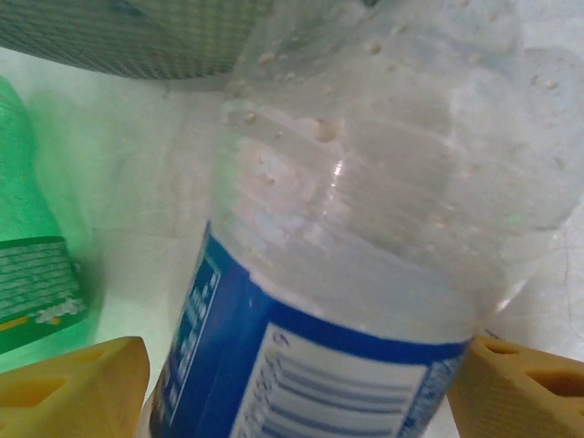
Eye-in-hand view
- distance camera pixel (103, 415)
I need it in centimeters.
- 7.2cm
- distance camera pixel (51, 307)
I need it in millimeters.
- 111mm
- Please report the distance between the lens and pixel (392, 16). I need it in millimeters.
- 97mm
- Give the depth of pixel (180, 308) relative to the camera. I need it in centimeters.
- 12.8cm
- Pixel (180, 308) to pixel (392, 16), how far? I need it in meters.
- 0.115m
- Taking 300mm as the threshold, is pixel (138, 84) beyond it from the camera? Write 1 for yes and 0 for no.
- 0
